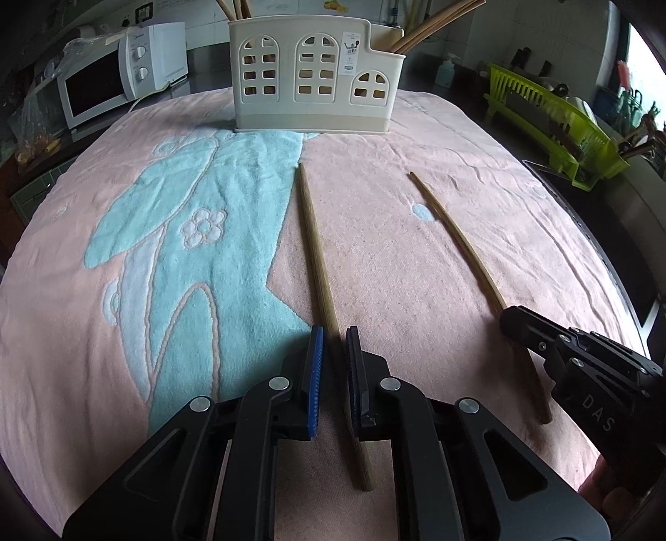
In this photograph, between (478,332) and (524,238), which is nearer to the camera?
(478,332)

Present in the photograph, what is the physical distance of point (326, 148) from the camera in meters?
0.242

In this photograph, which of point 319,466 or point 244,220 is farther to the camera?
point 244,220

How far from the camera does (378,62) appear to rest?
20.7 cm

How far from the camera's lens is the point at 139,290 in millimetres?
130

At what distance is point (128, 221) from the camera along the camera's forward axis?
162 mm

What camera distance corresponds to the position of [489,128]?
1.564 feet

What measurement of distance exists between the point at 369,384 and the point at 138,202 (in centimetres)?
23.5

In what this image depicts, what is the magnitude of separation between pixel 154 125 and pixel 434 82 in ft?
3.339

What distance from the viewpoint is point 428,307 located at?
145mm

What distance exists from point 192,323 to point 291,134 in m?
0.223

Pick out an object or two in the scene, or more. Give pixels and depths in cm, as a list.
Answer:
- pink-and-teal towel [416, 258]: 16.6 cm
- tapered wooden chopstick [314, 254]: 15.9 cm

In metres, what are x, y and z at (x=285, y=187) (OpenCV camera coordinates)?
(-0.041, -0.066, 0.198)

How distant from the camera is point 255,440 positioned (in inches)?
1.95

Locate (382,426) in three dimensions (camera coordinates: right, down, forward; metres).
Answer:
(0.013, 0.045, 0.062)

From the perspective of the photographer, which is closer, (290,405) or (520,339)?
(290,405)

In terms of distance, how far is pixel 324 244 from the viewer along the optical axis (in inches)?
6.51

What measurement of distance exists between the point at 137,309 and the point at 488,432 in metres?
0.180
